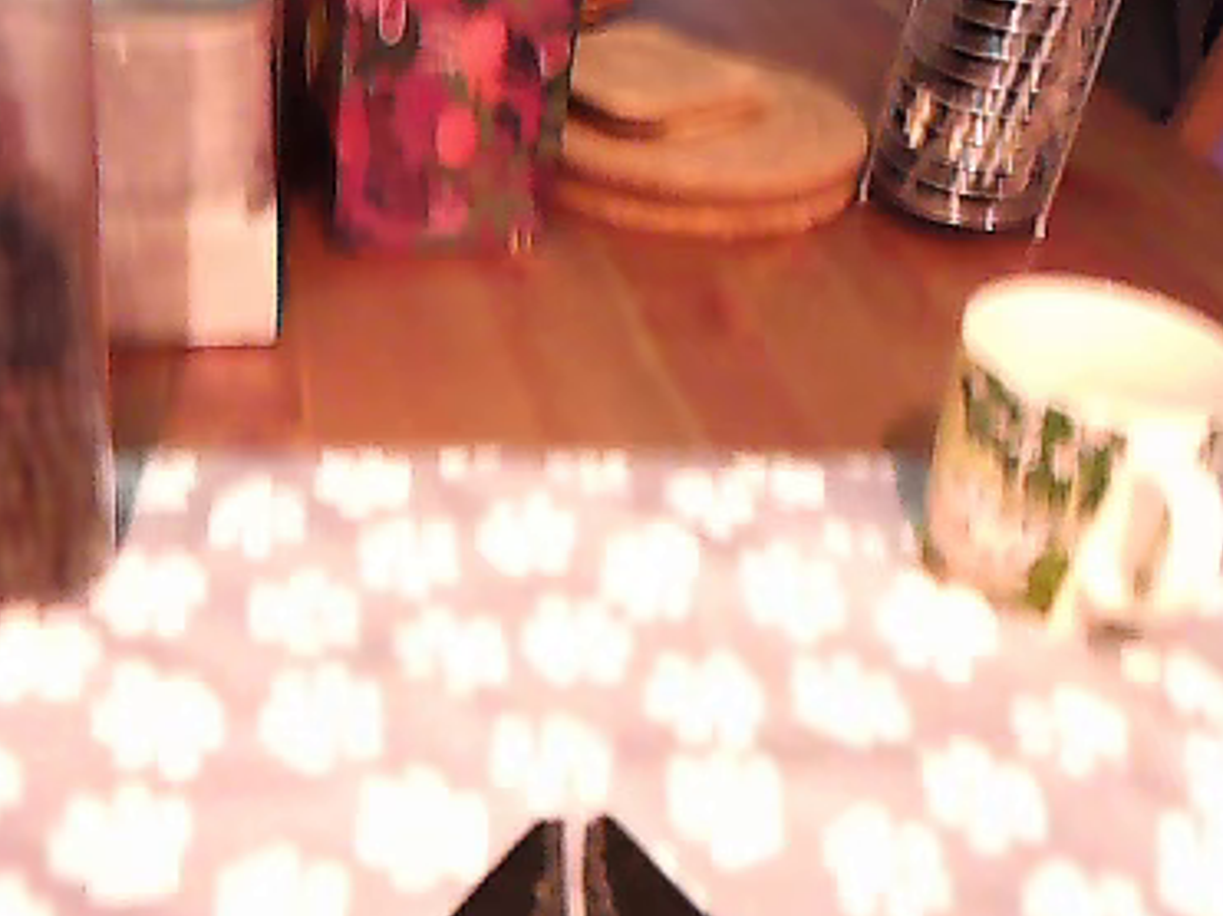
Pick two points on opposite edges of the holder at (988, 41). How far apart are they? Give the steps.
Real span ≈ 8.6 cm
Edge pixels: (907, 15), (1092, 75)
Span in the image = √((1092 − 907)² + (75 − 15)²) = 194 px
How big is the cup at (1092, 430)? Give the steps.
Real span ≈ 10.8 cm
Edge pixels: (1051, 619), (1124, 288)
Span in the image = √((1124 − 1051)² + (619 − 288)²) = 339 px
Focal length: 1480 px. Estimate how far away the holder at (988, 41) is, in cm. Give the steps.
Distance from the camera = focal length × real span ÷ span in the image = 1480 × 8.6 ÷ 194 = 65.6 cm
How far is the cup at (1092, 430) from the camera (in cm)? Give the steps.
Distance from the camera = focal length × real span ÷ span in the image = 1480 × 10.8 ÷ 339 = 47.2 cm
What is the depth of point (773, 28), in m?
0.939
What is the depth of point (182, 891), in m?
0.337
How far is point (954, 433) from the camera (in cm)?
44.8
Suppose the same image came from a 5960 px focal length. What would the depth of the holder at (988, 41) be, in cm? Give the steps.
Distance from the camera = focal length × real span ÷ span in the image = 5960 × 8.6 ÷ 194 = 264.2 cm
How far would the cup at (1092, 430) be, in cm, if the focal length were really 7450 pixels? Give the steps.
Distance from the camera = focal length × real span ÷ span in the image = 7450 × 10.8 ÷ 339 = 237.3 cm
